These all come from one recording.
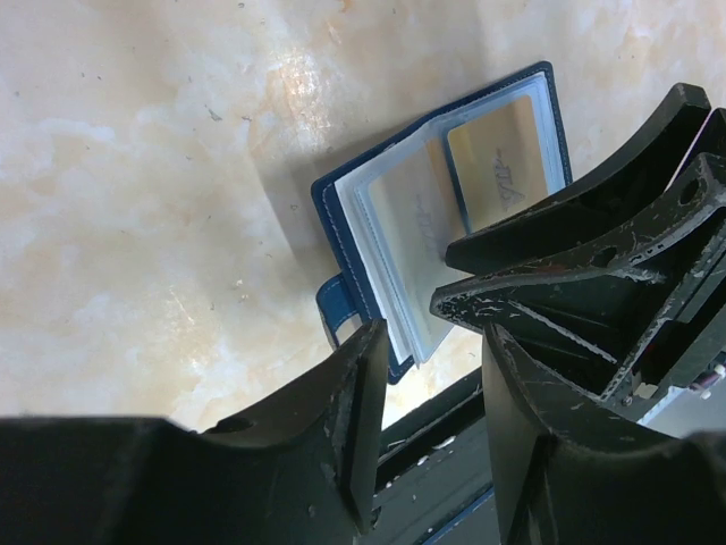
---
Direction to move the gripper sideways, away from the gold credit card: left.
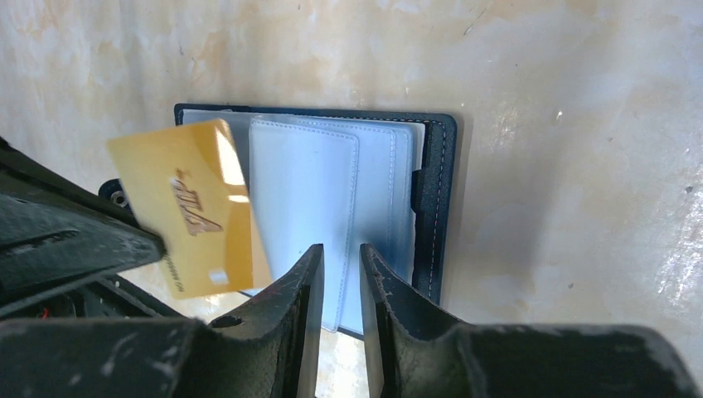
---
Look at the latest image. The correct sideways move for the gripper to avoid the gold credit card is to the right.
